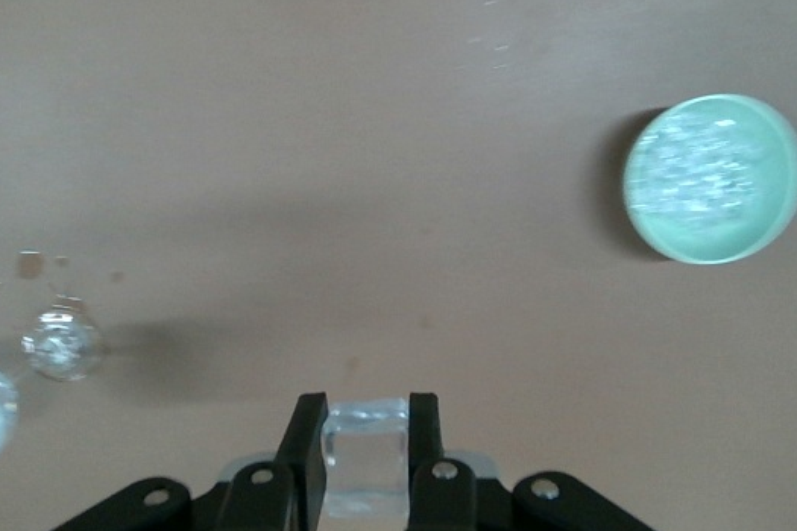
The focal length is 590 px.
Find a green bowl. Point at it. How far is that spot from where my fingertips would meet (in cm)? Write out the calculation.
Where the fingertips would meet: pixel (367, 425), depth ≈ 16.4 cm
Green bowl: pixel (714, 170), depth ≈ 48.9 cm
Ahead = object depth − fingertip depth = 48.9 − 16.4 = 32.5 cm
Right of the fingertips ≈ 26.9 cm
Down from the fingertips ≈ -9.4 cm
Straight-line distance = √(ahead² + right² + down²) = √(32.5² + 26.9² + (-9.4)²) = 43.2 cm
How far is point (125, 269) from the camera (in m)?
0.527
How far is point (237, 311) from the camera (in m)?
0.533
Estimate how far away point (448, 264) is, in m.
0.525
